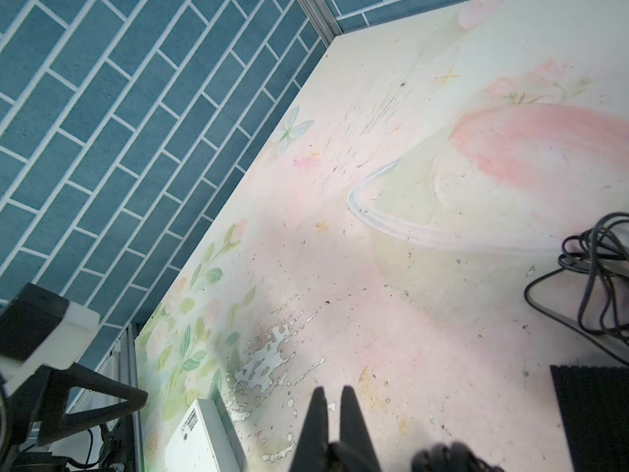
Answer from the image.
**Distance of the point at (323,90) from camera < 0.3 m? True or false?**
false

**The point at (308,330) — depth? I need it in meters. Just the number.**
0.280

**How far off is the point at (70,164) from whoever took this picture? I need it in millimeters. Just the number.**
470

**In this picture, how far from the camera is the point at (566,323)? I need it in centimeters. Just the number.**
15.4

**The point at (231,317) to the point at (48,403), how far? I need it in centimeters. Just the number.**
18.2

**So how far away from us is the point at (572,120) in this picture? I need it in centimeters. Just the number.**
20.4

